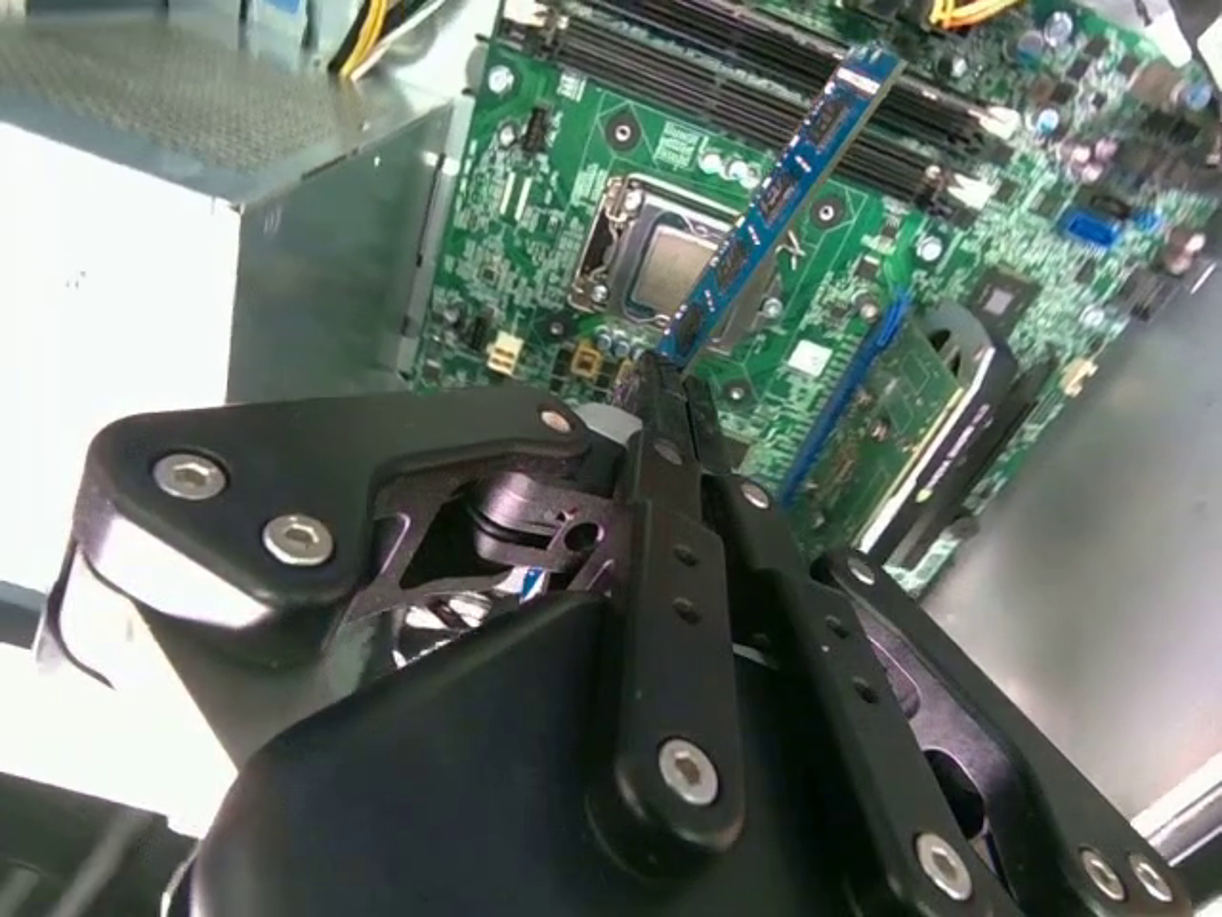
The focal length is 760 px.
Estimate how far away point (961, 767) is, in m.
0.10
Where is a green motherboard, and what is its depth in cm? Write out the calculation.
Location: (1028, 190)
Opposite edges: (462, 164), (1125, 331)
Size in the image = √((1125 - 462)² + (331 - 164)²) = 684 px
Actual size ≈ 24.6 cm
Distance = focal length · actual size / size in the image = 760 · 24.6 / 684 = 27.3 cm
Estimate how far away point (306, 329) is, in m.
0.19
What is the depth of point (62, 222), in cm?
13.6
